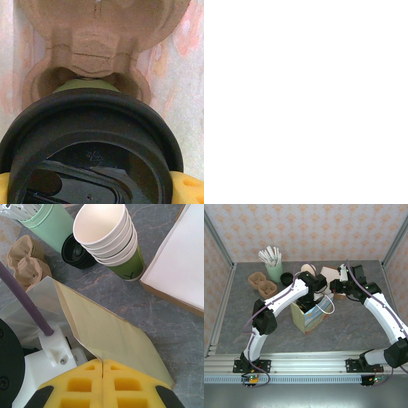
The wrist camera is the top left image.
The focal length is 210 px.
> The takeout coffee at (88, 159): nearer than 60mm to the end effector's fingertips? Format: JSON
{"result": true}
